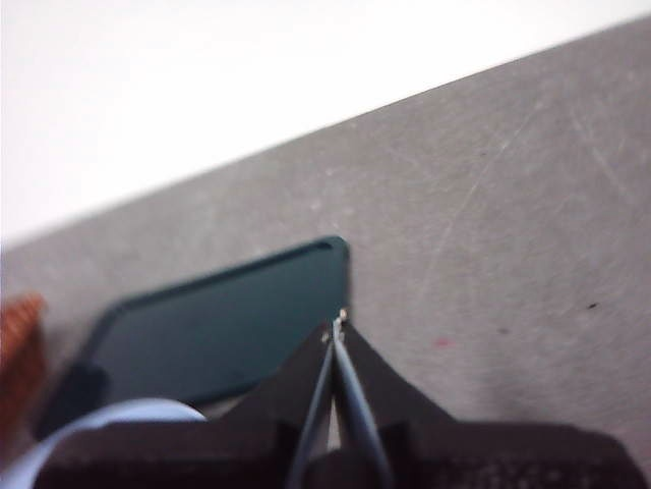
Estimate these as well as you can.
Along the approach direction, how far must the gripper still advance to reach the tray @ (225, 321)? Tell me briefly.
It's 0.229 m.
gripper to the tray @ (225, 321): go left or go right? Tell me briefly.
Confirmed: left.
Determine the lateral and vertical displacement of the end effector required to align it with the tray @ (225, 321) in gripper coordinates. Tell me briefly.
It's 0.091 m left and 0.127 m down.
